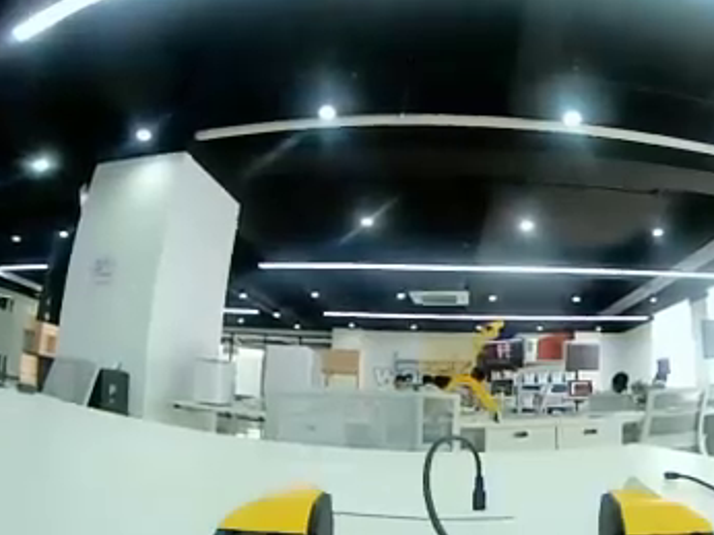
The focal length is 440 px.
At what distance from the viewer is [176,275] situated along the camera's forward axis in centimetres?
313.6

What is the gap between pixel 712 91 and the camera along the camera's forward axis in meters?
2.120

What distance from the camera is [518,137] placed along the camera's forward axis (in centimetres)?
318.3

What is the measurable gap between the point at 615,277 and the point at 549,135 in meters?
2.809

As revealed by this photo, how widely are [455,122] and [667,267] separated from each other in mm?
4108

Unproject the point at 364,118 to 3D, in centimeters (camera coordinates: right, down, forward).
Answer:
(1.8, -101.9, 289.7)

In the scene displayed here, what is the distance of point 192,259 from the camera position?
336.4 cm

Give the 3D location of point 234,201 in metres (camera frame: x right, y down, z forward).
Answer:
(-1.181, -0.616, 4.003)

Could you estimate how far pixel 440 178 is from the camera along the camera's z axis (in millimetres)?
4003

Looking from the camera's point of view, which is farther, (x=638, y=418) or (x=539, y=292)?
(x=539, y=292)

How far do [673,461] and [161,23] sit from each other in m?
3.363

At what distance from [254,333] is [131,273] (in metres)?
3.158

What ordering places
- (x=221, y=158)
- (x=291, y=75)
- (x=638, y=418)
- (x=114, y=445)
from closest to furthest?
(x=114, y=445) < (x=638, y=418) < (x=291, y=75) < (x=221, y=158)

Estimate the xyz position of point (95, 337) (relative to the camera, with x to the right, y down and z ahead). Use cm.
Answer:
(-201.2, 48.4, 285.0)

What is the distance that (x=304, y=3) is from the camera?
2.287 meters

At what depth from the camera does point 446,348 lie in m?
5.446

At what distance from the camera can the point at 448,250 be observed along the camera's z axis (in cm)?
529.9

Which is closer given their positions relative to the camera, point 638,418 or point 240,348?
point 638,418

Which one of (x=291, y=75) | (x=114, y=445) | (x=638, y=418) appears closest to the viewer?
(x=114, y=445)

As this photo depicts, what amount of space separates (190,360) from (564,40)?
3.497 meters

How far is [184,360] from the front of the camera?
10.494 ft

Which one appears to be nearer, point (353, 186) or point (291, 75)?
point (291, 75)

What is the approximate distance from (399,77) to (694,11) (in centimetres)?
199.7
